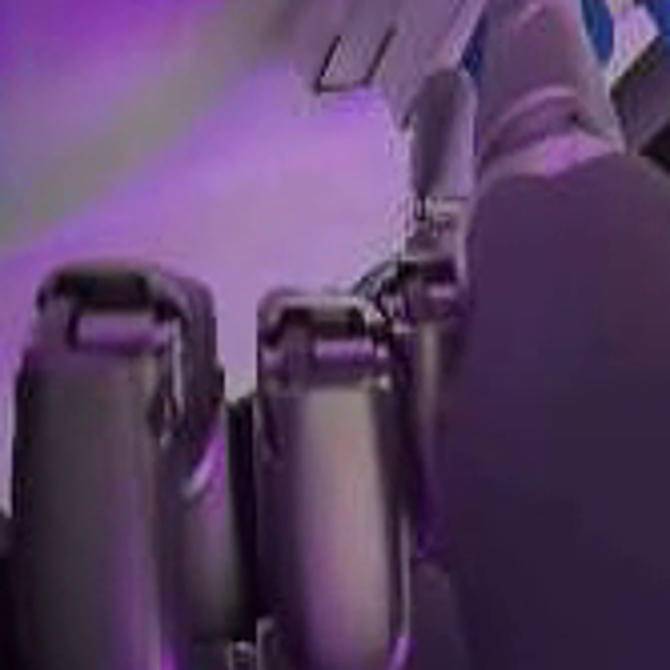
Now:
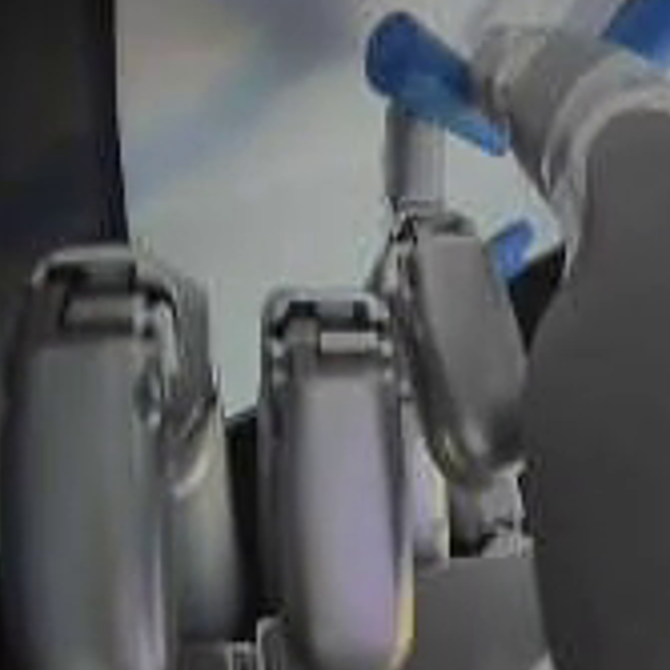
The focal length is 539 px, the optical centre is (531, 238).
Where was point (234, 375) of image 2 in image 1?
hidden
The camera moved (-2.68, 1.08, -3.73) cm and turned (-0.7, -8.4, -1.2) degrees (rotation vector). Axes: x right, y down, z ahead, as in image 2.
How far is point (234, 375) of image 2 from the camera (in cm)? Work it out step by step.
Same point in image 1: hidden, so can't triangulate
Depth by eye: about 25.7 cm
